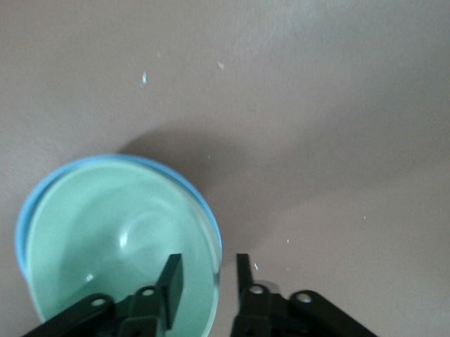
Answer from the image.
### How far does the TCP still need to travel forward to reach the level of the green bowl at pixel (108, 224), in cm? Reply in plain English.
The approach depth from the fingertips to the green bowl at pixel (108, 224) is about 4 centimetres.

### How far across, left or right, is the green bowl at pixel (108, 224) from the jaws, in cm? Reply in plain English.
The side offset from the fingertips to the green bowl at pixel (108, 224) works out to 8 centimetres to the left.

